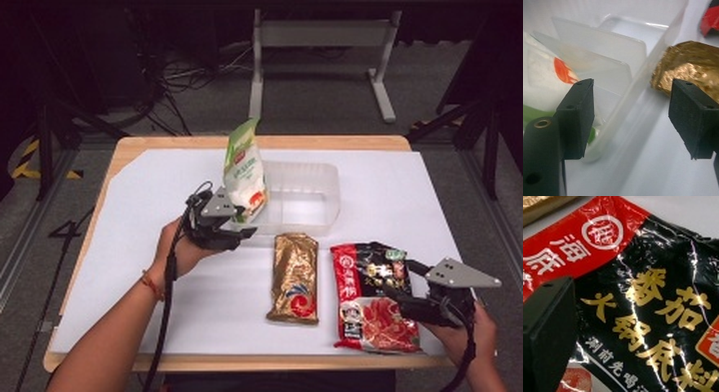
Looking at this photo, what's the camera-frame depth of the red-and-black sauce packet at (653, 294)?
approx. 15.4 cm

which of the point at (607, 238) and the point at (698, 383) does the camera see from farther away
the point at (607, 238)

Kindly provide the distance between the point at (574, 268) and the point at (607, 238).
approx. 3.6 cm

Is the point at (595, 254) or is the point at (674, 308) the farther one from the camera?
the point at (595, 254)

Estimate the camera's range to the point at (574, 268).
approx. 15.9 cm

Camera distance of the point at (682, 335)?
approx. 13.9 cm

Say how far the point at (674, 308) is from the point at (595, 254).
approx. 5.8 cm

